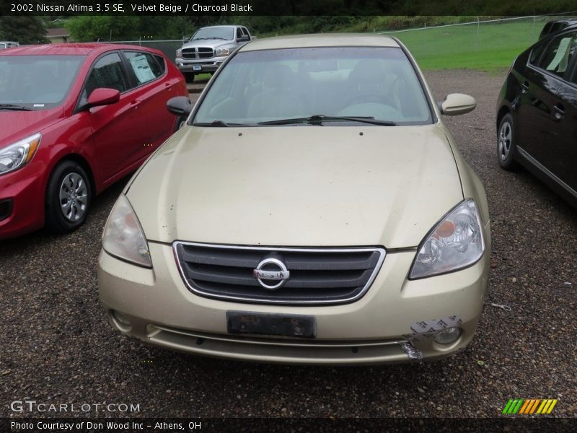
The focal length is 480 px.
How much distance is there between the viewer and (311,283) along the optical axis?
1.98 meters

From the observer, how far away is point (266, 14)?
5141 cm

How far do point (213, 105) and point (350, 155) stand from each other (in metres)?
1.28

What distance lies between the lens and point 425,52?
25.7 metres

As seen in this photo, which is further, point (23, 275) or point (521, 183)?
point (521, 183)

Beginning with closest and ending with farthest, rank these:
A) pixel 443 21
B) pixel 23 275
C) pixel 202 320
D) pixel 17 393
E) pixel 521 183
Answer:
1. pixel 202 320
2. pixel 17 393
3. pixel 23 275
4. pixel 521 183
5. pixel 443 21

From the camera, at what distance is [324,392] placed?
2.34 meters

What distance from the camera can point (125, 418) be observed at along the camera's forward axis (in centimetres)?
223

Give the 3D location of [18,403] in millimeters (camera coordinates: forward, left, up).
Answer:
(2318, 1292, -896)

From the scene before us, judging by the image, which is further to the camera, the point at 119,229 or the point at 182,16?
the point at 182,16

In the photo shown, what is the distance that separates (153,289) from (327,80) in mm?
2029

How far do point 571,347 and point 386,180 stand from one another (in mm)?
1367

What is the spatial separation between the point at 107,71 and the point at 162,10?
5386 centimetres

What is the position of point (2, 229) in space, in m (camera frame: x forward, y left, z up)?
(3.60, 2.12, -0.10)

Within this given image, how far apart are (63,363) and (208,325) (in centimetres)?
108

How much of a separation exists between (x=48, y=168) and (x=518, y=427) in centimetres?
364

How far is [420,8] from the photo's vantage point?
4944cm

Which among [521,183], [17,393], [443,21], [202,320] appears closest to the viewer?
[202,320]

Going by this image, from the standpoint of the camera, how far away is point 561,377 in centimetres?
238

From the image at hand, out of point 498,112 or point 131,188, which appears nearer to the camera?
point 131,188

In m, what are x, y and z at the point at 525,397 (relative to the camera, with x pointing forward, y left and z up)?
(2.26, -1.11, -0.84)

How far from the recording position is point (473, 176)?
8.92ft

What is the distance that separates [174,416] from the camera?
2.23 meters
